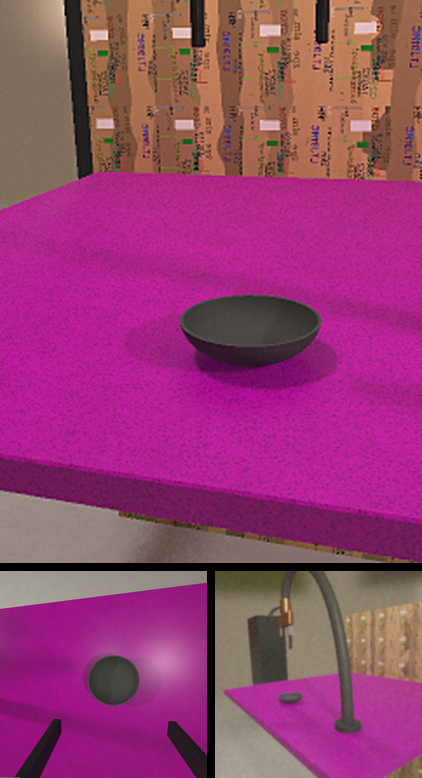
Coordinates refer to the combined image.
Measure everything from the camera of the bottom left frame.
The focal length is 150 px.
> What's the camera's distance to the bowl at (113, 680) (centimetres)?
38.2
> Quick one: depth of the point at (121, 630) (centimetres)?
36.4
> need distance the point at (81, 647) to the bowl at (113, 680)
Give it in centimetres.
11.6
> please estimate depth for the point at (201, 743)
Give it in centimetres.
41.2
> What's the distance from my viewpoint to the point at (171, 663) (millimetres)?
376
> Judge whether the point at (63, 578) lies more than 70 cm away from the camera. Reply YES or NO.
YES
